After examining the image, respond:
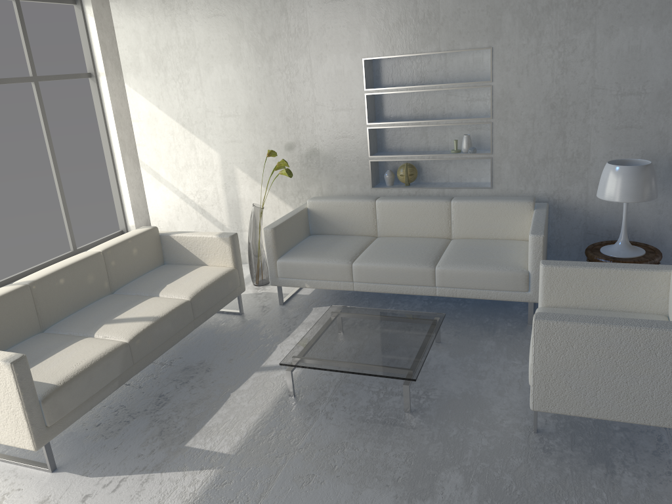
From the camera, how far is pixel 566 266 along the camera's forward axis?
2933 millimetres

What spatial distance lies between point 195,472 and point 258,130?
299 cm

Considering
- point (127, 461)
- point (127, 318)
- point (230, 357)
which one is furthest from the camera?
point (230, 357)

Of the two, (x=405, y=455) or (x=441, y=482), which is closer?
(x=441, y=482)

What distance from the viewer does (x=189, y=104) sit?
496cm

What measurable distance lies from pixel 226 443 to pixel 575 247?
9.32 ft

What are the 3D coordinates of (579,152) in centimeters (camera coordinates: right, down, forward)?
(167, -68, 399)

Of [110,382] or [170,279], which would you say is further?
[170,279]

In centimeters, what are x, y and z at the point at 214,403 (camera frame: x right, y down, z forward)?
(-64, 80, 308)

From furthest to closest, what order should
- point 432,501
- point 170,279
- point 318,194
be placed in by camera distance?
point 318,194, point 170,279, point 432,501

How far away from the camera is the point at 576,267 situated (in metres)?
2.92

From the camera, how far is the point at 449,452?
100 inches

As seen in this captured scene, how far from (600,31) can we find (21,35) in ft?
16.0

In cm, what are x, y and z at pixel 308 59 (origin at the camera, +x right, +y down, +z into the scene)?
(-21, -148, 446)

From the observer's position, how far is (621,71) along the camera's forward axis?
12.3ft

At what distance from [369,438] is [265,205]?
2.75 m

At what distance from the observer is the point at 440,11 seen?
4021 millimetres

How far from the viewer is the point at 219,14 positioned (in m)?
4.60

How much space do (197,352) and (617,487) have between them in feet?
7.99

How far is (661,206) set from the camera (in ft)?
12.9

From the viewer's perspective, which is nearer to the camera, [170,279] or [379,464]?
[379,464]

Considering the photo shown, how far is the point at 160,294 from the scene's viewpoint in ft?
12.0

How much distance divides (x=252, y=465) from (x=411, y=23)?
10.2 ft
